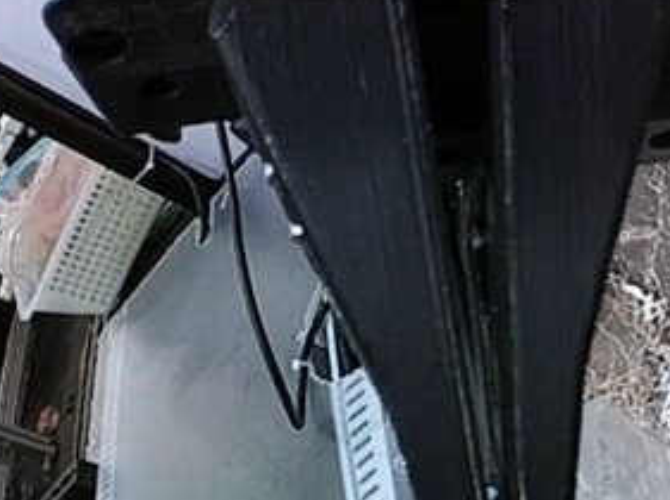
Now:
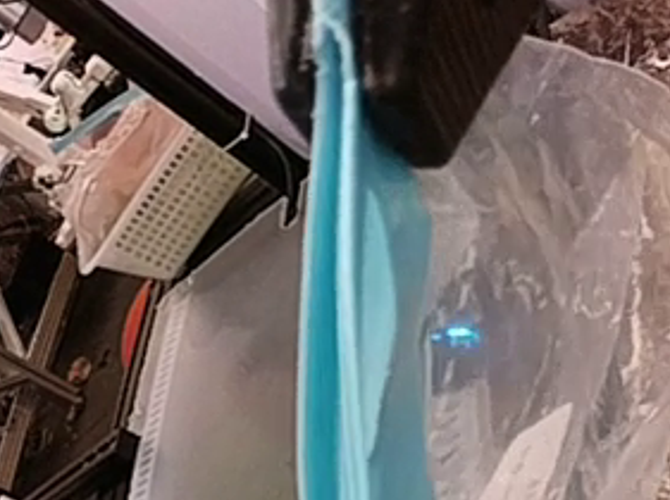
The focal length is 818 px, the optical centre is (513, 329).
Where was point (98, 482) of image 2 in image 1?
out of view
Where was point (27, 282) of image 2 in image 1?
out of view
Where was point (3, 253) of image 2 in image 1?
out of view
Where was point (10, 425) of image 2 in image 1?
out of view
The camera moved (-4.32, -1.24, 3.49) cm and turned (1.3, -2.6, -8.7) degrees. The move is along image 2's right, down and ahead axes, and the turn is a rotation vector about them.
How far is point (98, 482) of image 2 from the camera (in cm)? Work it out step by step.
In image 1: out of view, so can't triangulate
Estimated depth ≈ 72.1 cm
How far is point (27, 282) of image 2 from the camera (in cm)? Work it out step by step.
In image 1: out of view, so can't triangulate
Estimated depth ≈ 347.2 cm
